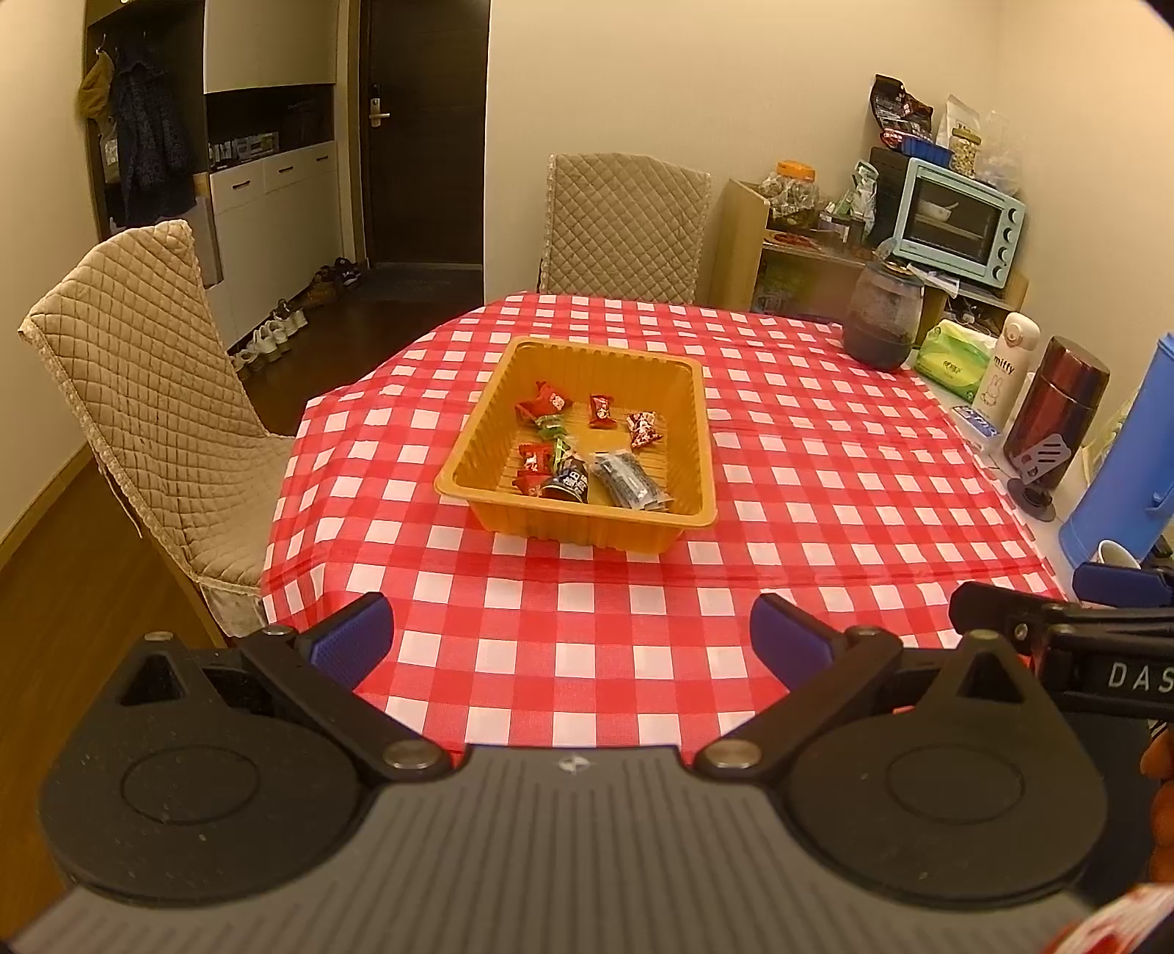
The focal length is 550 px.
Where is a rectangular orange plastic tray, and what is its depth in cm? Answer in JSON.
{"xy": [478, 472], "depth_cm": 46.4}
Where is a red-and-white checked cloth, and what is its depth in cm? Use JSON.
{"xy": [853, 505], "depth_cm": 51.3}
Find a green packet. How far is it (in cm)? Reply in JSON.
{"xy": [955, 356], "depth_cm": 74.4}
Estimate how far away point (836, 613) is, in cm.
40.1
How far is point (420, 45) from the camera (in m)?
2.398
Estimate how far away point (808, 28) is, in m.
1.124
